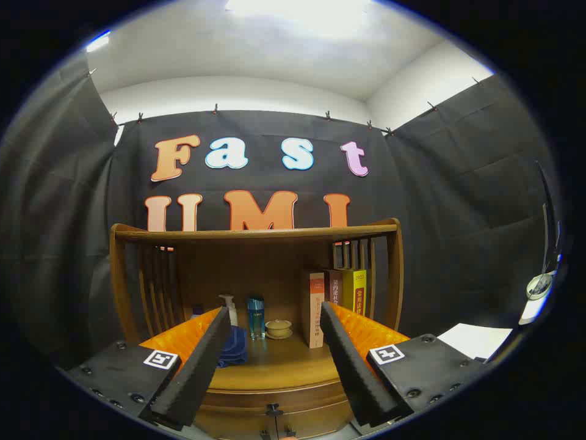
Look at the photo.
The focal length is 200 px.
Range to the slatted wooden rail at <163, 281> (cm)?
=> 44.6 centimetres
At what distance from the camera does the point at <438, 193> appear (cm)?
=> 97.6 centimetres
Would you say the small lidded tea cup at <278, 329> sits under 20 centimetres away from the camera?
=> no
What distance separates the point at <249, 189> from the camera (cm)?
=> 95.5 centimetres
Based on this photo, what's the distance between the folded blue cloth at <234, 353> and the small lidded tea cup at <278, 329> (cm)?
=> 19.1 centimetres
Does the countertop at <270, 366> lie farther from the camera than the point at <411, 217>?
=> no
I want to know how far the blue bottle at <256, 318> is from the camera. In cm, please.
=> 55.4 centimetres
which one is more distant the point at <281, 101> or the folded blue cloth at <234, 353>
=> the point at <281, 101>
